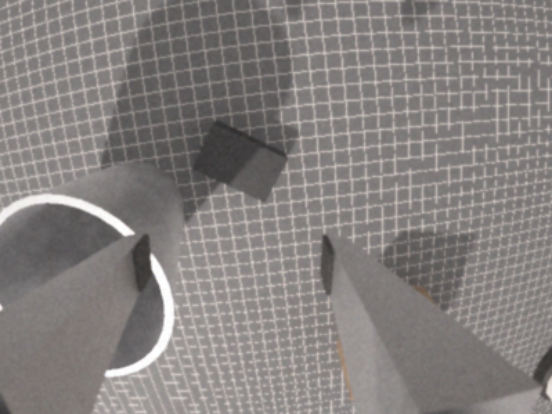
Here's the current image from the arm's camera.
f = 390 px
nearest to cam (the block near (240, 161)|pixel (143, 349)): pixel (143, 349)
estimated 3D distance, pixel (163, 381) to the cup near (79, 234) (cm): 15.1
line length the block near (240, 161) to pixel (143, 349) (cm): 11.1
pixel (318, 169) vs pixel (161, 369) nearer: pixel (318, 169)
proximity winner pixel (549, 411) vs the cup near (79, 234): cup near (79, 234)
